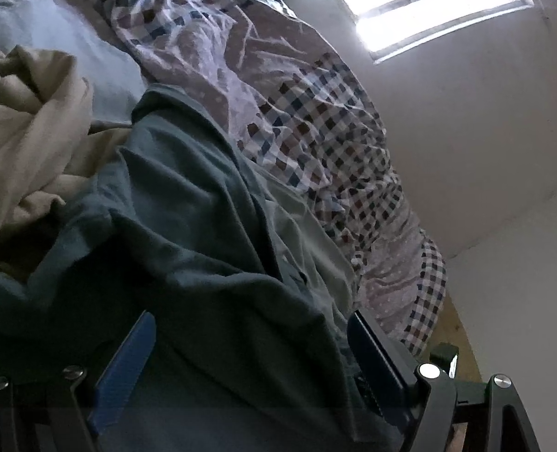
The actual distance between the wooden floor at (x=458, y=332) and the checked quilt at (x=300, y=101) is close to 1.226 metres.
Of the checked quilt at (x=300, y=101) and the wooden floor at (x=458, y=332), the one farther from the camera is the wooden floor.
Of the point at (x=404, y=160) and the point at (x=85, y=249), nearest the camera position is the point at (x=85, y=249).
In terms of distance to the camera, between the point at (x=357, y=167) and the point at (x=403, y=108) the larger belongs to the point at (x=403, y=108).
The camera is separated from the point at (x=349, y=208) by 0.715 metres.
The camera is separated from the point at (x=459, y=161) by 1.189 metres.
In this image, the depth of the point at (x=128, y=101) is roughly 0.264 metres.
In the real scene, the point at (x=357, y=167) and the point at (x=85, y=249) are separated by 0.777 metres, point to point.
